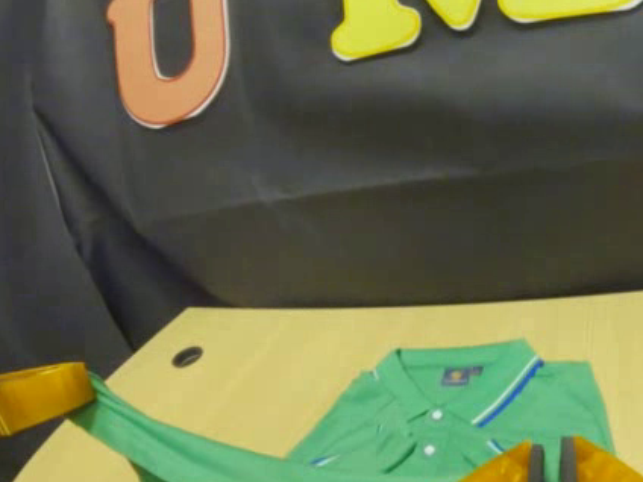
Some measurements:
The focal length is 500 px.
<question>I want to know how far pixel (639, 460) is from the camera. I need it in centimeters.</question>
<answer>The camera is separated from pixel (639, 460) by 27.0 centimeters.</answer>
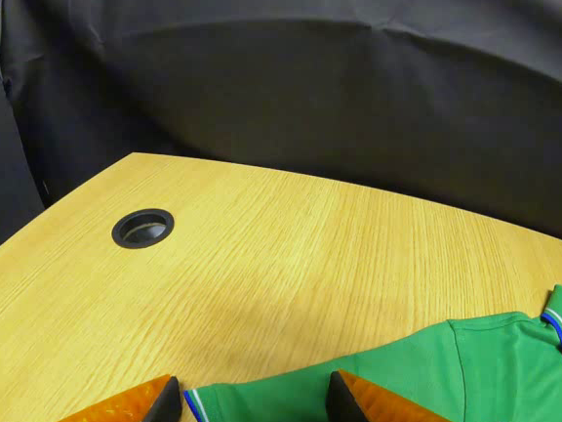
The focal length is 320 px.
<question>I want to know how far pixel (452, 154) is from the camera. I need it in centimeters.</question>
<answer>The camera is separated from pixel (452, 154) by 25.0 centimeters.</answer>
